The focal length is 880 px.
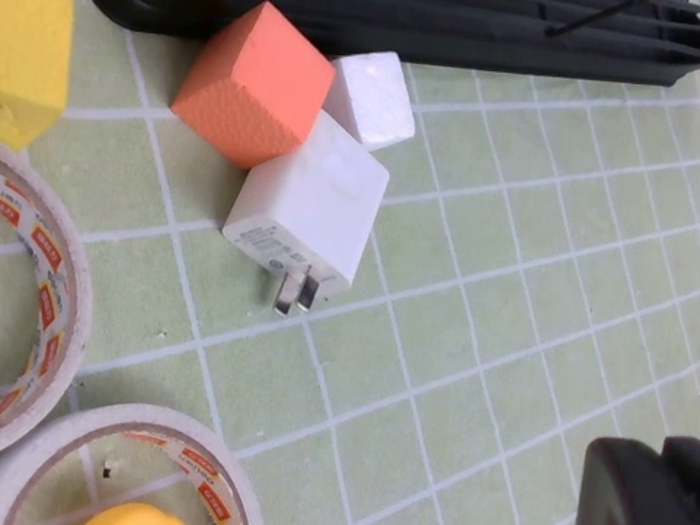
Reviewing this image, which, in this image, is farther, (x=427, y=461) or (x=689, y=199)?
(x=689, y=199)

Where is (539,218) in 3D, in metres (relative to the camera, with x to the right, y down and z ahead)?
(0.094, -0.022, 0.446)

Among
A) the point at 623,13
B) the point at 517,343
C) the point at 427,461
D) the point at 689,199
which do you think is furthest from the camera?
the point at 689,199

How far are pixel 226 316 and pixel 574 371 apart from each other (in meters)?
0.21

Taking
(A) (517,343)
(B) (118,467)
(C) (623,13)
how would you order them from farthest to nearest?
(C) (623,13) → (A) (517,343) → (B) (118,467)

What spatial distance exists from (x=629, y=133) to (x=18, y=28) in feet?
1.27

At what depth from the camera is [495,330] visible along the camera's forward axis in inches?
15.86

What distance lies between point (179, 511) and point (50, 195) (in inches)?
4.11

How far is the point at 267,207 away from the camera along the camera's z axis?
0.29m

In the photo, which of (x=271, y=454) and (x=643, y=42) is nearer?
(x=271, y=454)

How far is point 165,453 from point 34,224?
0.264 ft

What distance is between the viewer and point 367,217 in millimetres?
320

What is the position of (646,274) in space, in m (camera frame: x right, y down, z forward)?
(0.166, 0.007, 0.505)

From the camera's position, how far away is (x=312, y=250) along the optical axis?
29.9 centimetres

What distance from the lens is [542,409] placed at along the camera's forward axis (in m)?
0.41

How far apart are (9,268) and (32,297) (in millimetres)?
11

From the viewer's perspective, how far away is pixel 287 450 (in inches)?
12.11

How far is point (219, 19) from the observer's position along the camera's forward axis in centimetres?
30.4

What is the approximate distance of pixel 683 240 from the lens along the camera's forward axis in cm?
54.2

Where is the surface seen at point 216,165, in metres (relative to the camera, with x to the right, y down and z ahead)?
(-0.048, -0.035, 0.313)

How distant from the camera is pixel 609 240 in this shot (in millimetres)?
485

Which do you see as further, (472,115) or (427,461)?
(472,115)

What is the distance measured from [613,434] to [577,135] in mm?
160
